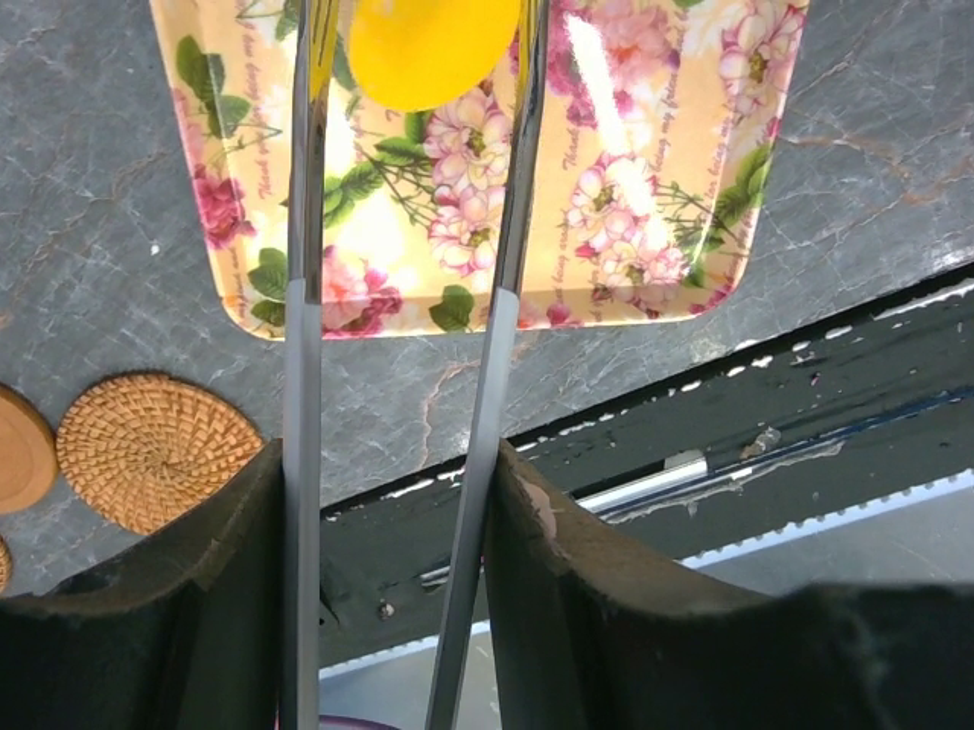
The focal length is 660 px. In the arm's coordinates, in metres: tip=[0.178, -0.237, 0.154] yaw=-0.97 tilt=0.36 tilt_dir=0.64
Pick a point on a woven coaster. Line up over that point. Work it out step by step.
Woven coaster: pixel (155, 441)
Spot straight below the gripper: (396, 242)
Offset right in the picture ≈ -0.120 m
Offset up in the picture ≈ -0.103 m
Picture right, in the arm's axes = (cos(yaw), sin(yaw)) = (cos(-0.97), sin(-0.97)) = (0.565, -0.825)
Picture up, in the arm's axes = (-sin(yaw), cos(yaw)) = (0.825, 0.565)
Move = offset right · picture right + offset up · picture up = -0.120 · (0.565, -0.825) + (-0.103) · (0.825, 0.565) = (-0.153, 0.041) m
Target = tip + move = (0.178, -0.237) + (-0.153, 0.041) = (0.025, -0.196) m
Distance to move = √((-0.153)² + 0.041²) = 0.158 m
Lined up to begin with (within 0.02 m)? 0.158 ≥ 0.02, so no
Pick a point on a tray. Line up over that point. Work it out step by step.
Tray: pixel (670, 69)
Spot straight below the gripper: (396, 242)
Offset right in the picture ≈ 0.099 m
Offset up in the picture ≈ 0.065 m
Picture right, in the arm's axes = (cos(yaw), sin(yaw)) = (cos(-0.97), sin(-0.97)) = (0.565, -0.825)
Picture up, in the arm's axes = (-sin(yaw), cos(yaw)) = (0.825, 0.565)
Move = offset right · picture right + offset up · picture up = 0.099 · (0.565, -0.825) + 0.065 · (0.825, 0.565) = (0.110, -0.045) m
Target = tip + move = (0.178, -0.237) + (0.110, -0.045) = (0.288, -0.282) m
Distance to move = √(0.110² + (-0.045)²) = 0.119 m
Lined up to begin with (within 0.02 m)? 0.119 ≥ 0.02, so no
